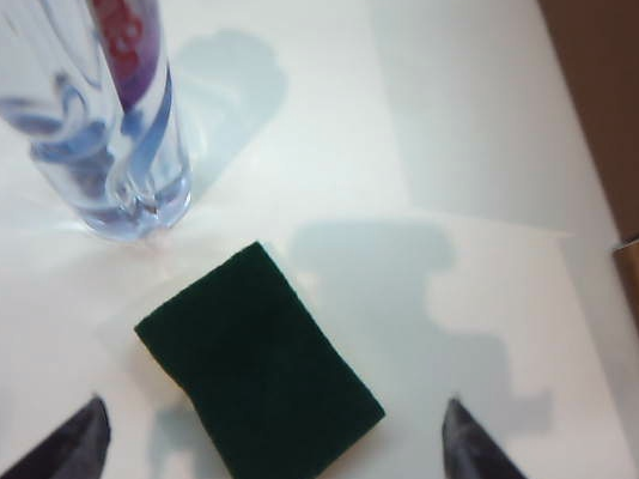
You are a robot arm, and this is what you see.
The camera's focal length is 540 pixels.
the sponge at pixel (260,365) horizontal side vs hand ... left
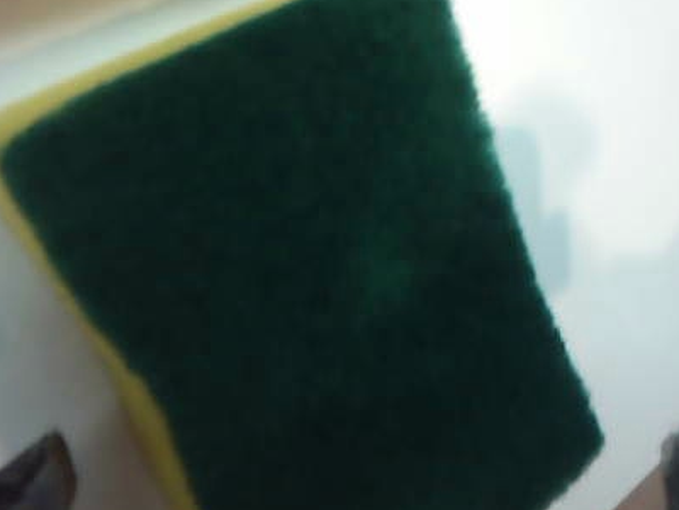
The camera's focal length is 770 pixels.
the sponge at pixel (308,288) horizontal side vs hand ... left
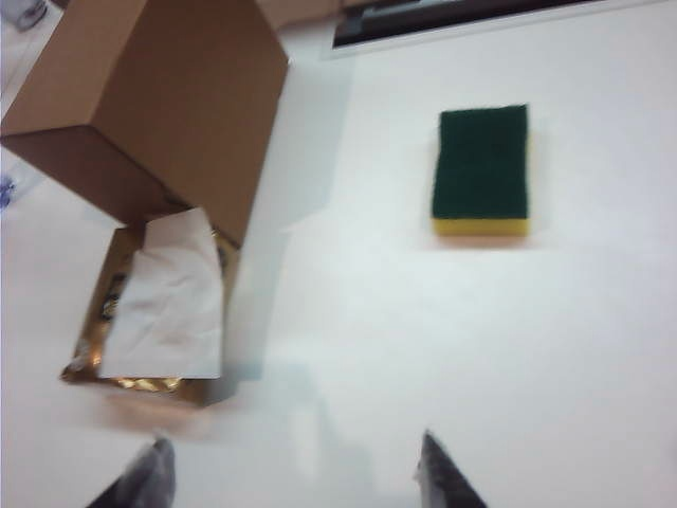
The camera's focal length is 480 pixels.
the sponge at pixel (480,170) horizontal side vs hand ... right
